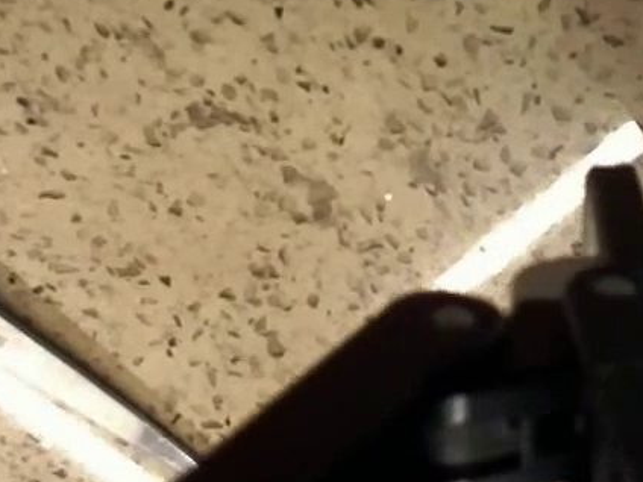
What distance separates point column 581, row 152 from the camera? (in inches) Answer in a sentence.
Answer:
From the viewpoint of this photo, point column 581, row 152 is 9.4in away.
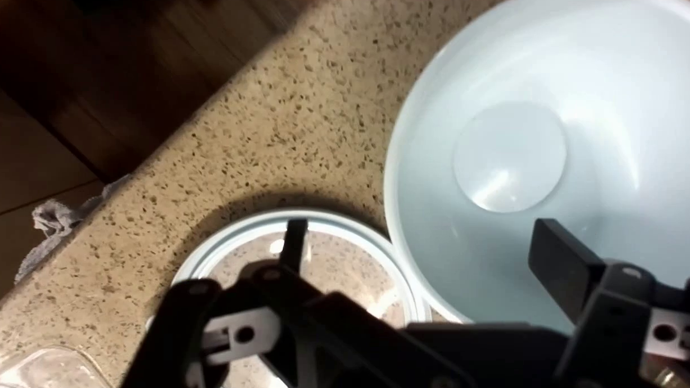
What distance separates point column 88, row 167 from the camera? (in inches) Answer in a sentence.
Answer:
From the viewpoint of this photo, point column 88, row 167 is 40.8in away.
